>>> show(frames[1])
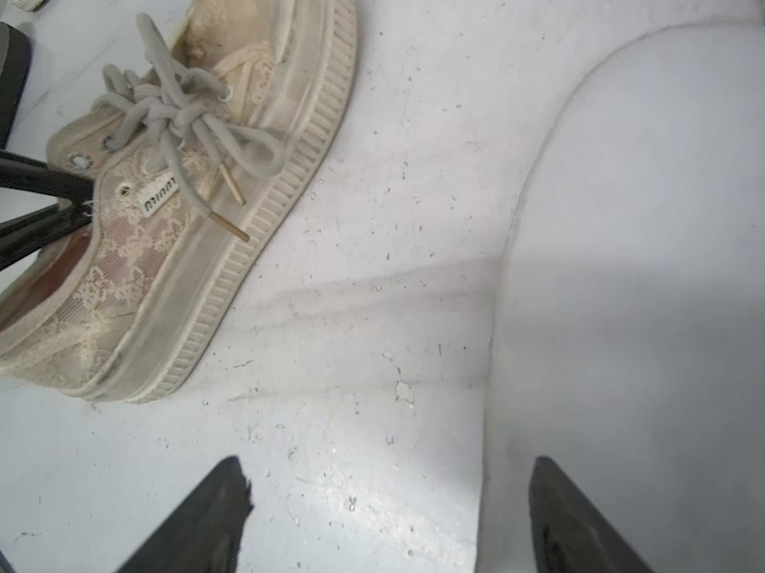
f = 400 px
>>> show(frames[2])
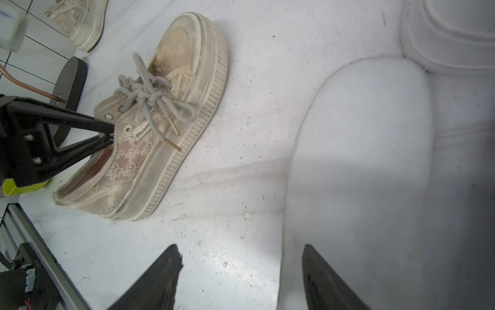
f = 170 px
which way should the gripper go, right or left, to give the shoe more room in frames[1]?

right

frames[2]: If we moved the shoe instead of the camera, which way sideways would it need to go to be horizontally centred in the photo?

right

